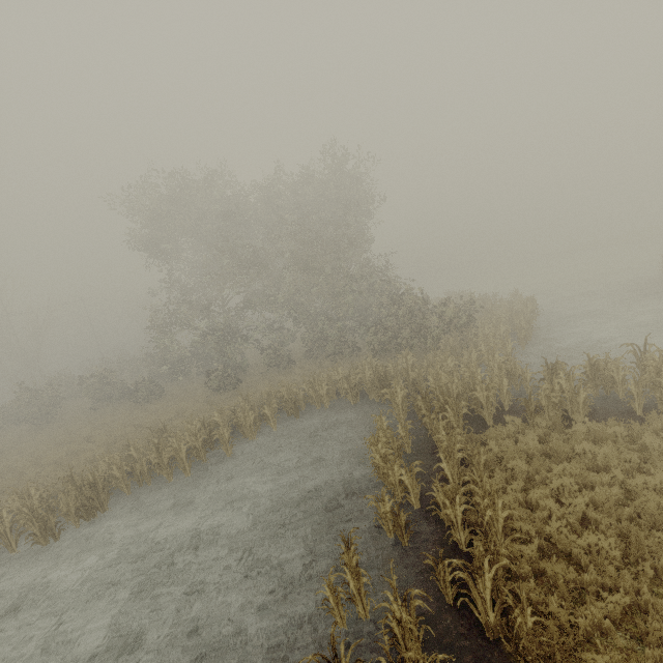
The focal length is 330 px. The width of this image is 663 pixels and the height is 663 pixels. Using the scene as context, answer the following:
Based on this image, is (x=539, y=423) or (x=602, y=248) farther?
(x=602, y=248)

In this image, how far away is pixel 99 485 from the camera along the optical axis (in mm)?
13062

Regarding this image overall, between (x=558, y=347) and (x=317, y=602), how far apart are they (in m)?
17.6

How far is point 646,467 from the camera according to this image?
27.8ft

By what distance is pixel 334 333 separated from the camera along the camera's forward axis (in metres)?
24.2

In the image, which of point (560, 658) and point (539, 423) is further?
point (539, 423)

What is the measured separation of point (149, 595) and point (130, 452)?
7.90 meters

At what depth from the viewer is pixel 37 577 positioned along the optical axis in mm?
10484

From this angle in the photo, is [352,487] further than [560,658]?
Yes

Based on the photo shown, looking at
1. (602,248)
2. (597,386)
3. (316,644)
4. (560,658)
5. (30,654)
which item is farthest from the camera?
(602,248)

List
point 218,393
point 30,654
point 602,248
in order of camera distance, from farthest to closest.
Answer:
point 602,248 > point 218,393 > point 30,654

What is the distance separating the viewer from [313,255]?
23438mm

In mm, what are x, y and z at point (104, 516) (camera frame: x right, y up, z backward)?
(-8848, -7195, -12898)

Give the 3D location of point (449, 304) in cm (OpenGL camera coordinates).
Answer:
(739, 173, -2084)

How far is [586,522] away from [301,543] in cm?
700

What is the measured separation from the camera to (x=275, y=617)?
24.0 ft

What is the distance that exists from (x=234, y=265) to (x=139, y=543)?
59.3ft

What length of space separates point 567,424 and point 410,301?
1144 cm

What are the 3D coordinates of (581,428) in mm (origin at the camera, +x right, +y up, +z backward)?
(7547, -2922, -10000)

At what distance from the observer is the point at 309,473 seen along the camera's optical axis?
12320 mm

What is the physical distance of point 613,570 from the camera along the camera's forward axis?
5.99 meters

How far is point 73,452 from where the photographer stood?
2019 centimetres
